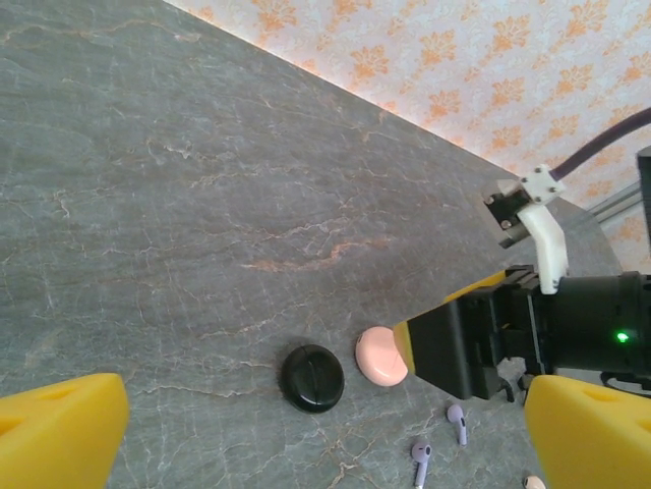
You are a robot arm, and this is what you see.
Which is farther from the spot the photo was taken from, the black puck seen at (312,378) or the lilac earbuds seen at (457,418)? the lilac earbuds
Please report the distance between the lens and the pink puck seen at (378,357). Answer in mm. 328 mm
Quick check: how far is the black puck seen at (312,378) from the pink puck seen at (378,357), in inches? 2.7 in
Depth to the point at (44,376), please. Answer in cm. 22.3 cm
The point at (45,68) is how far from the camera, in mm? 324 mm
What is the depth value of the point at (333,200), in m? 0.423 m
